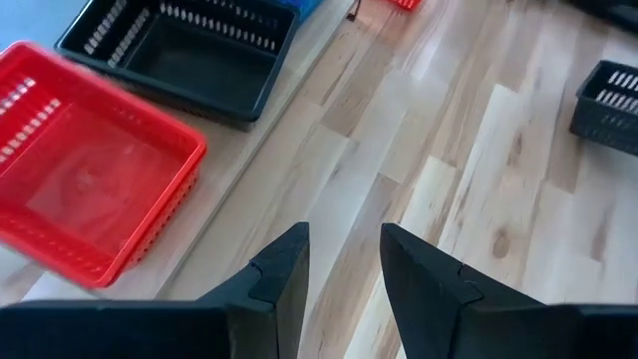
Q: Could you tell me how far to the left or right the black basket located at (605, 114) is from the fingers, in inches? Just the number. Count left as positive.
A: -12.6
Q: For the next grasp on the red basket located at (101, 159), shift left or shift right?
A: left
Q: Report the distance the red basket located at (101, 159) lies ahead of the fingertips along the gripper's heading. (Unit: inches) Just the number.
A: 6.3
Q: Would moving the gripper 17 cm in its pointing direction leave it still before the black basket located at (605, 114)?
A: yes
